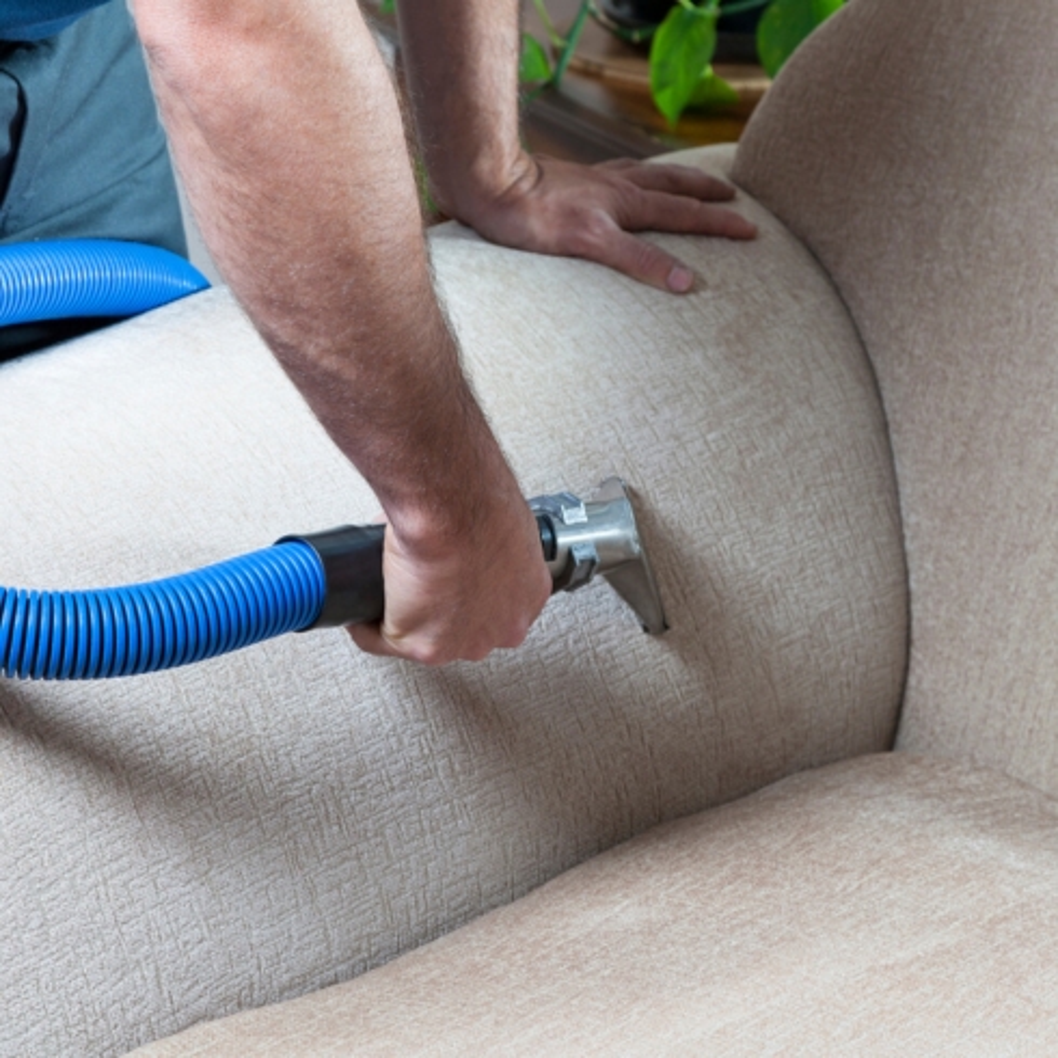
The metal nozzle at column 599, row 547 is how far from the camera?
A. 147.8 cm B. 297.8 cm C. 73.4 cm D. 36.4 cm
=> A
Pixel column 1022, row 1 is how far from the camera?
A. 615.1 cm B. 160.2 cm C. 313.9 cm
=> B
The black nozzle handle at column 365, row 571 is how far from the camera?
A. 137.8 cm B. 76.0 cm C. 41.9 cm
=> A
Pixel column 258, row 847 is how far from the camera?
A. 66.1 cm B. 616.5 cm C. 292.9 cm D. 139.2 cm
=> D
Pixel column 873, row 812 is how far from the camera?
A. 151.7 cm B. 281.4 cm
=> A
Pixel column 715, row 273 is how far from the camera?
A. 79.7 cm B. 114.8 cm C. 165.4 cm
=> C
